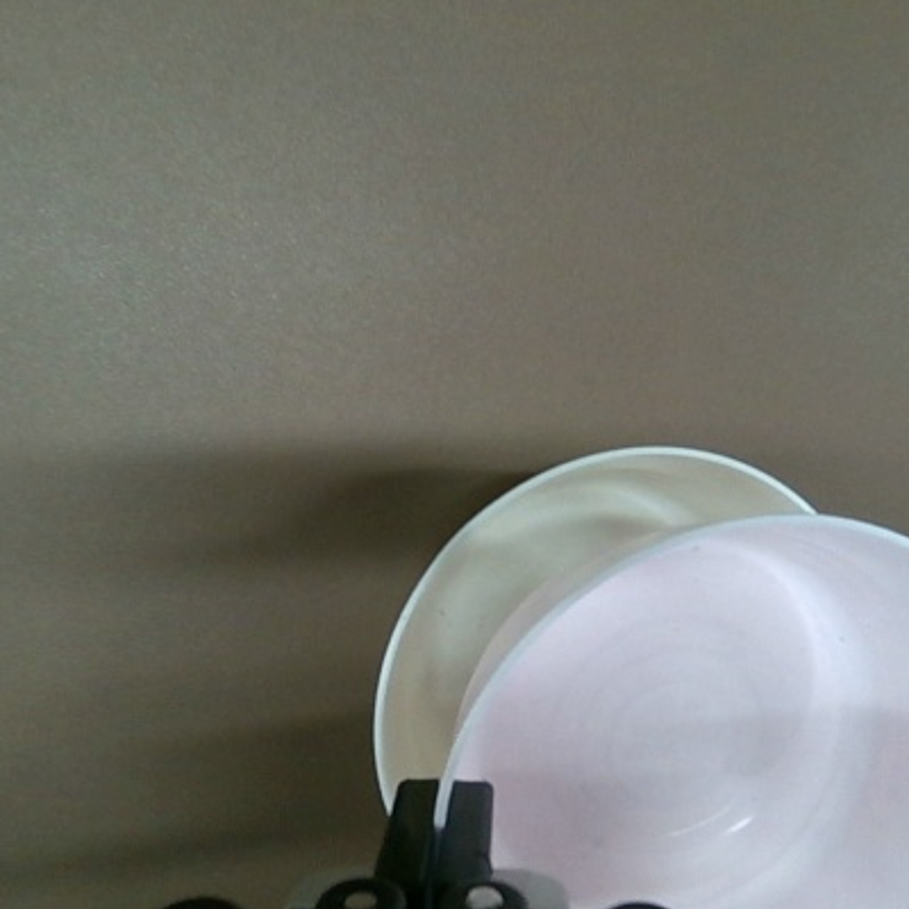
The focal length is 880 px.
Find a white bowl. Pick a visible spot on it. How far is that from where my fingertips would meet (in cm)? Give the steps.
Where the fingertips would meet: pixel (442, 833), depth ≈ 16.4 cm
White bowl: pixel (457, 614), depth ≈ 22.2 cm
Forward = object depth − fingertip depth = 22.2 − 16.4 = 5.8 cm
Right of the fingertips ≈ 0.0 cm
Down from the fingertips ≈ -3.4 cm
Total distance = √(forward² + right² + down²) = √(5.8² + 0.0² + (-3.4)²) = 6.7 cm
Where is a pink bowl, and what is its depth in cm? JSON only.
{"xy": [787, 741], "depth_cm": 20.1}
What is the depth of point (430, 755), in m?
0.219
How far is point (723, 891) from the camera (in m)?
0.197
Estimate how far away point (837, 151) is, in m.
0.240
